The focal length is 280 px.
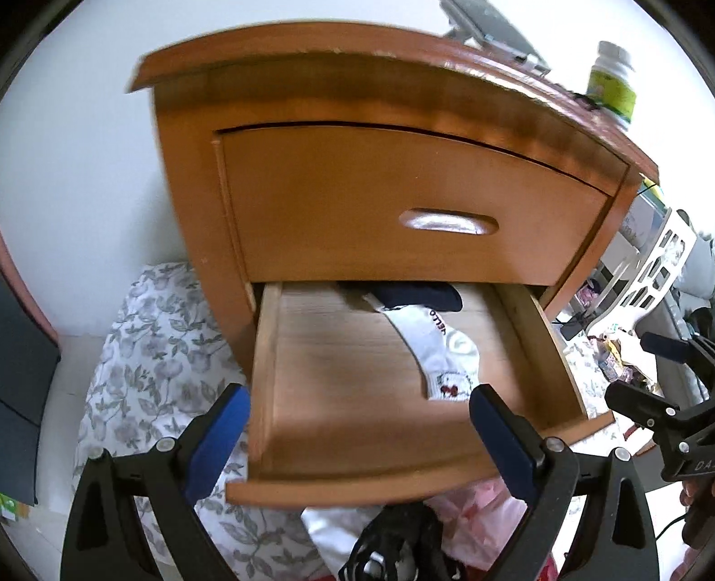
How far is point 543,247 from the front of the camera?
256 millimetres

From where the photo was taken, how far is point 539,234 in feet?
0.791

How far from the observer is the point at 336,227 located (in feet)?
0.737

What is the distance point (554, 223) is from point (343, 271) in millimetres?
225

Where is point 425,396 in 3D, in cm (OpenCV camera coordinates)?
(7.8, 12.2, 29.6)

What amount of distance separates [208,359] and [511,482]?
539 mm

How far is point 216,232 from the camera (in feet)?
0.670

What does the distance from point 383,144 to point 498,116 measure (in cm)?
9.0

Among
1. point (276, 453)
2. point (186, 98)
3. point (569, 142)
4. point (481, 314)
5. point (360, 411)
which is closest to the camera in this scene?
point (186, 98)

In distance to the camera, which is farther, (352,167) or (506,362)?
(506,362)

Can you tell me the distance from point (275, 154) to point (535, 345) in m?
0.380

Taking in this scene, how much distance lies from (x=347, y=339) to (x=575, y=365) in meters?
0.613

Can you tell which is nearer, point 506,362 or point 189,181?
point 189,181

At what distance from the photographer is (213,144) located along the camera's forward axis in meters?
0.152

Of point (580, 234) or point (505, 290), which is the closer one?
point (580, 234)

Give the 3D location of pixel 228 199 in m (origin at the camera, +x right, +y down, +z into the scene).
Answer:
(-0.099, -0.071, 0.189)

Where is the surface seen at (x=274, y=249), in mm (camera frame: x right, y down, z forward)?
(-72, -36, 233)

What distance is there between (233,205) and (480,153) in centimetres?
19.4

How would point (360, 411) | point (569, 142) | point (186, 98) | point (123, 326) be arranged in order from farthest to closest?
1. point (123, 326)
2. point (360, 411)
3. point (569, 142)
4. point (186, 98)

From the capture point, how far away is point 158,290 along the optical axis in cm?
57.6

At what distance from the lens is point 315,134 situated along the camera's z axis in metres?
0.164

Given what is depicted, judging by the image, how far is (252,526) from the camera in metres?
0.283

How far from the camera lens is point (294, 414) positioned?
0.876 feet
